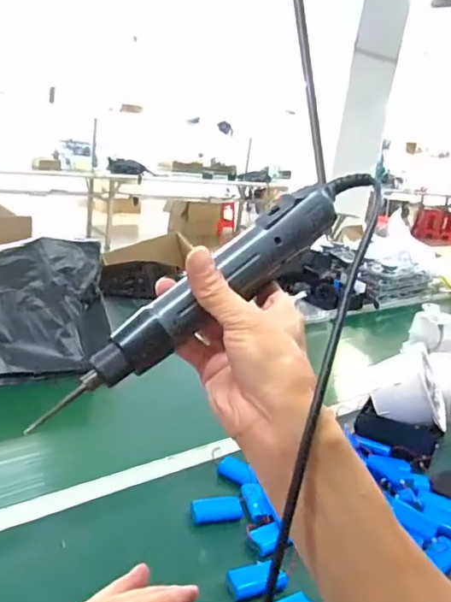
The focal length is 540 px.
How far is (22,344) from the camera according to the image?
1.063m

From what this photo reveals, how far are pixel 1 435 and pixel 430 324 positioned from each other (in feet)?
3.617

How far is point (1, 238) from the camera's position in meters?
1.757

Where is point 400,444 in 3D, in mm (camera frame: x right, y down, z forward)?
(307, 251, 956)

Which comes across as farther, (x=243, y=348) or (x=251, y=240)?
(x=251, y=240)

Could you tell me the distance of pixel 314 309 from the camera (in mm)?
1606

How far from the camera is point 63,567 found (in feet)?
2.223

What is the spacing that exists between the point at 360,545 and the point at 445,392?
0.797 metres

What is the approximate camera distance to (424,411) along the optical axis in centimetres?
90.3

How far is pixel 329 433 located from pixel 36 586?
531 millimetres

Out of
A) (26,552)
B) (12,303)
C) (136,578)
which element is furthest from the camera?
(12,303)

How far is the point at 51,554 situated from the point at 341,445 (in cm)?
53.0

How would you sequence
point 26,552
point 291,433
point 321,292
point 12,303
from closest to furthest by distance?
1. point 291,433
2. point 26,552
3. point 12,303
4. point 321,292

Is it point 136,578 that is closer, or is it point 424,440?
point 136,578

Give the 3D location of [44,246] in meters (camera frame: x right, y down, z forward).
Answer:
(-0.390, -0.117, 1.170)

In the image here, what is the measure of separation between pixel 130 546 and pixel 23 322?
0.529 m

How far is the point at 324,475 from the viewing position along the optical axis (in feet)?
0.968

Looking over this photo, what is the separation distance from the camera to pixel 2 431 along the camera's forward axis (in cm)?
120.5

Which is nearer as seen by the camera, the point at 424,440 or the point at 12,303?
the point at 424,440

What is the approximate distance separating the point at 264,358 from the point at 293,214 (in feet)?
0.373

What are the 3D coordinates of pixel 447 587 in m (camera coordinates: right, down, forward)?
(0.126, 0.163, 0.311)

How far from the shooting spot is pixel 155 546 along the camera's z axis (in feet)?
2.369

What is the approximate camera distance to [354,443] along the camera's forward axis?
0.895 m
